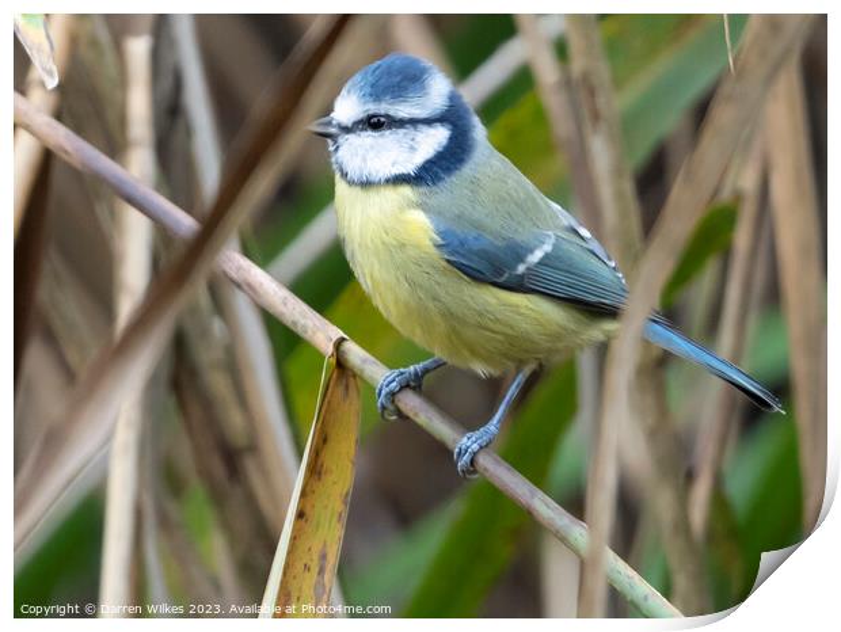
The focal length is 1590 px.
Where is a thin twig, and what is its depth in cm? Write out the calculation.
Pixel: (346, 350)
Edge pixels: (15, 95), (677, 610)
Apparent size = sqrt((677 - 15)**2 + (610 - 95)**2) = 839 px
Real size ~ 15.5 cm
Distance from the camera = focal length * real size / apparent size = 1590 * 15.5 / 839 = 29.4 cm
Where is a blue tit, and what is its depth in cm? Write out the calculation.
Pixel: (470, 242)
Edge pixels: (335, 99), (767, 408)
Apparent size = sqrt((767 - 335)**2 + (408 - 99)**2) = 531 px
Real size ~ 11.1 cm
Distance from the camera = focal length * real size / apparent size = 1590 * 11.1 / 531 = 33.2 cm
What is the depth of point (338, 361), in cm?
29.1
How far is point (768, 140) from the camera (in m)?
0.334
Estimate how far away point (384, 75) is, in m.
0.329
